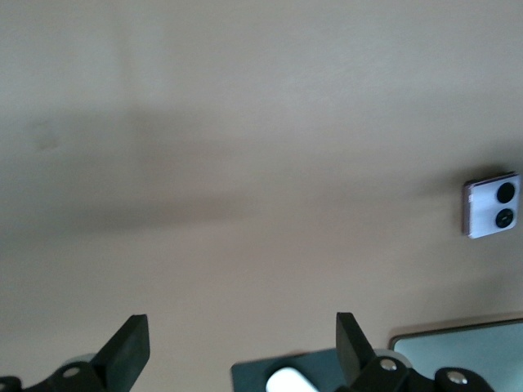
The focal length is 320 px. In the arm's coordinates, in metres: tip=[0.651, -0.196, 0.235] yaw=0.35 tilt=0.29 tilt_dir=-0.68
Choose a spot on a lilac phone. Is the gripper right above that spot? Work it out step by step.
Lilac phone: at (493, 205)
Spot straight below the gripper: (224, 185)
Gap right in the picture ≈ 0.375 m
Gap up in the picture ≈ -0.049 m
Picture right, in the arm's axes = (cos(yaw), sin(yaw)) = (cos(0.35), sin(0.35)) = (0.939, 0.343)
Picture up, in the arm's axes = (-sin(yaw), cos(yaw)) = (-0.343, 0.939)
Move = gap right * picture right + gap up * picture up = 0.375 * (0.939, 0.343) + (-0.049) * (-0.343, 0.939) = (0.369, 0.083) m
New position = tip + move = (0.651, -0.196) + (0.369, 0.083) = (1.020, -0.113) m
Length of the move = sqrt(0.369^2 + 0.083^2) = 0.378 m
Lined up (within 0.02 m)? 0.378 >= 0.02, so no
